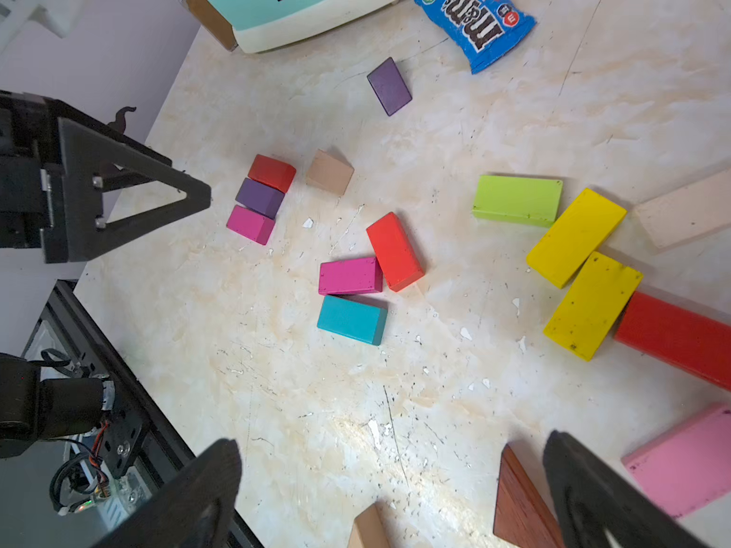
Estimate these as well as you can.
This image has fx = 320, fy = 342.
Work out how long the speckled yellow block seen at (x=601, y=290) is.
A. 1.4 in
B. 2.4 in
B
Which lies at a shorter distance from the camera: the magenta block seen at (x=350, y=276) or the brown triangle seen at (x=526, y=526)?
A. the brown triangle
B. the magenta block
A
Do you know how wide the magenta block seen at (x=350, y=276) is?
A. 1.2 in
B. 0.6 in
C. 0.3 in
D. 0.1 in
A
